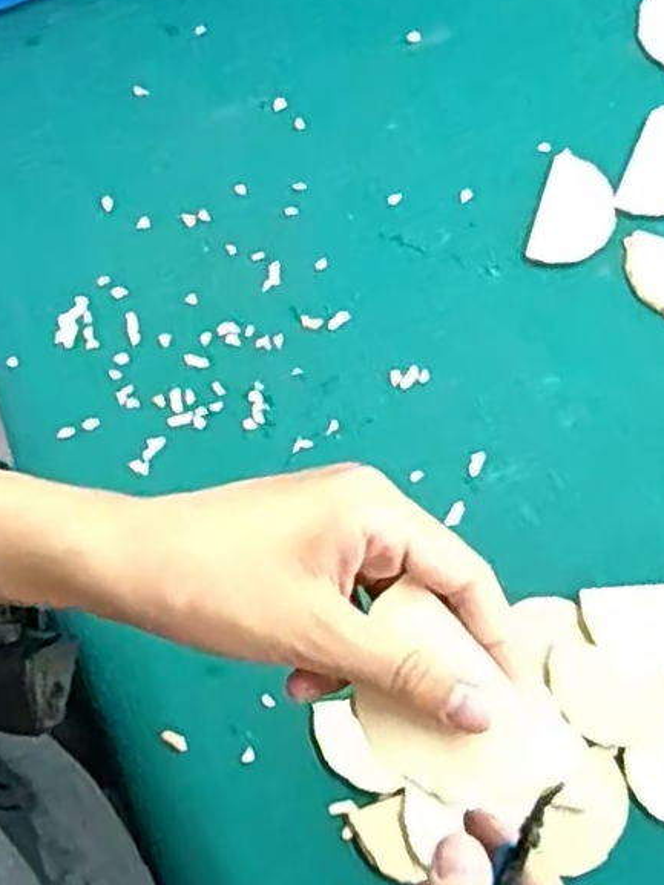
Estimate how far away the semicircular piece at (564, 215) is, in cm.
55.1
